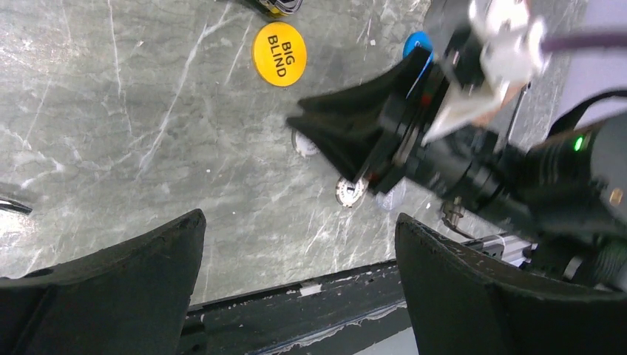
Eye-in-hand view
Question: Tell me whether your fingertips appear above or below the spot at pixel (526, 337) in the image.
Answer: Above

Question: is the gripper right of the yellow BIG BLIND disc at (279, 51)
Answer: Yes

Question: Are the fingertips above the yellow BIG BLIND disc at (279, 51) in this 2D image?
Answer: No

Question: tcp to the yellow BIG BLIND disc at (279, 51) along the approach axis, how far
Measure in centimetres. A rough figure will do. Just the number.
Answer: 17

